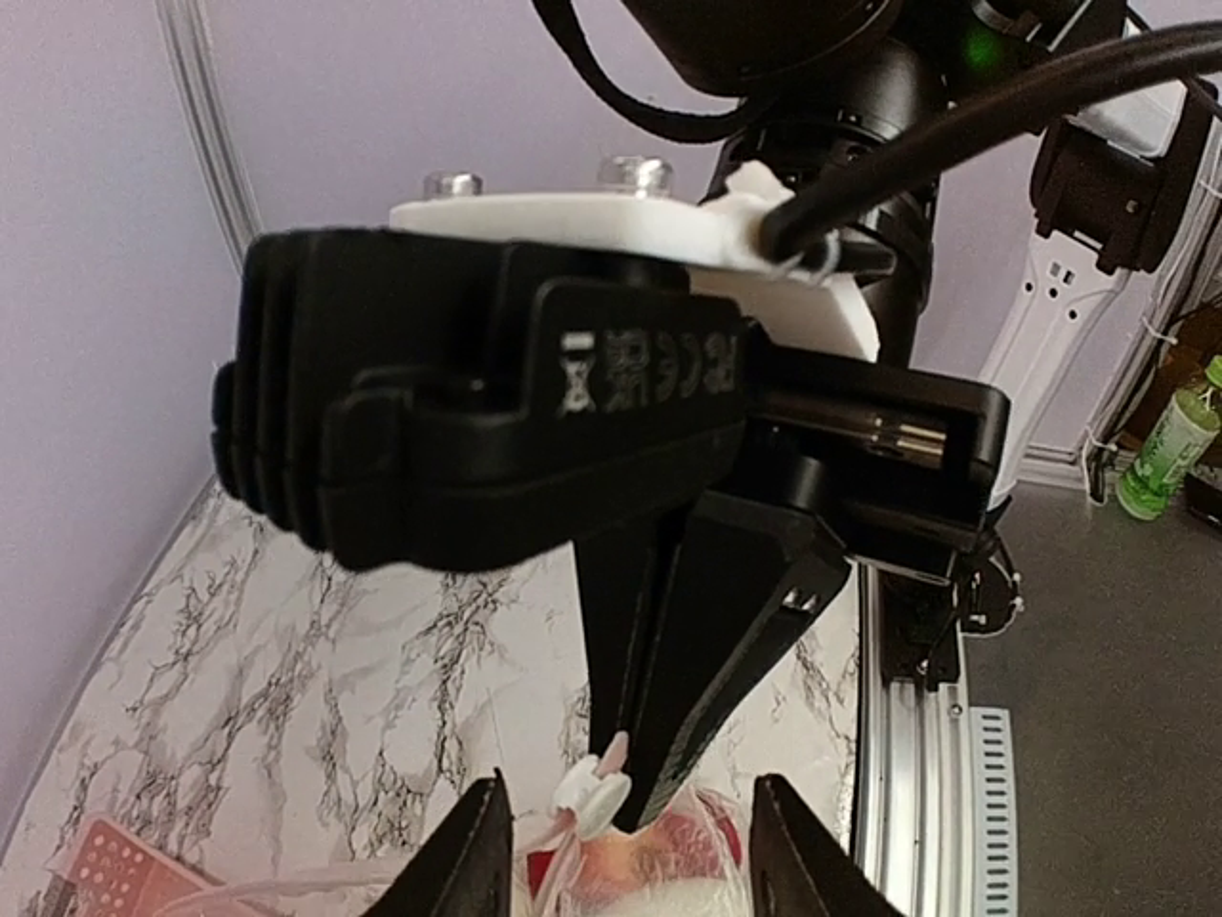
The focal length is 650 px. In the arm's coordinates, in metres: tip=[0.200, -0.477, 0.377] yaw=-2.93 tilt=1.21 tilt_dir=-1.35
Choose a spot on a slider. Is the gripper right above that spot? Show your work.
Slider: pixel (600, 795)
Where the gripper would land: below the picture
Offset right in the picture ≈ -0.005 m
Offset up in the picture ≈ 0.008 m
Picture right, in the arm's axes = (cos(yaw), sin(yaw)) = (cos(-2.93), sin(-2.93)) = (-0.978, -0.210)
Picture up, in the arm's axes = (-sin(yaw), cos(yaw)) = (0.210, -0.978)
Move = offset right * picture right + offset up * picture up = -0.005 * (-0.978, -0.210) + 0.008 * (0.210, -0.978) = (0.007, -0.007) m
Goal = tip + move = (0.200, -0.477) + (0.007, -0.007) = (0.207, -0.484) m
Length of the move = sqrt(0.007^2 + (-0.007)^2) = 0.010 m
Lined up (within 0.02 m)? 0.010 < 0.02, so yes
